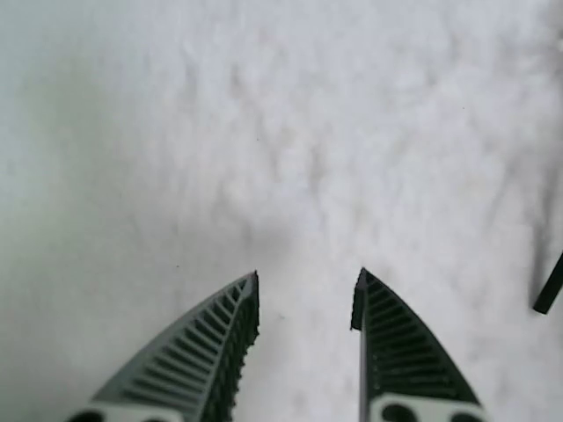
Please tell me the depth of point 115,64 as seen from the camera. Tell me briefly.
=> In this image, the depth of point 115,64 is roughly 15.9 centimetres.
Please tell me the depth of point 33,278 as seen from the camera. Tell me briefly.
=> In this image, the depth of point 33,278 is roughly 16.0 centimetres.
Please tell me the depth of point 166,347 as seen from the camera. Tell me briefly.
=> In this image, the depth of point 166,347 is roughly 9.0 centimetres.
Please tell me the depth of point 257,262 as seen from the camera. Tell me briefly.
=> In this image, the depth of point 257,262 is roughly 15.3 centimetres.
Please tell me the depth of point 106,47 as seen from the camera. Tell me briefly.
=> In this image, the depth of point 106,47 is roughly 16.0 centimetres.
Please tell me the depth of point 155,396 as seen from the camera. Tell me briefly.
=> In this image, the depth of point 155,396 is roughly 7.8 centimetres.
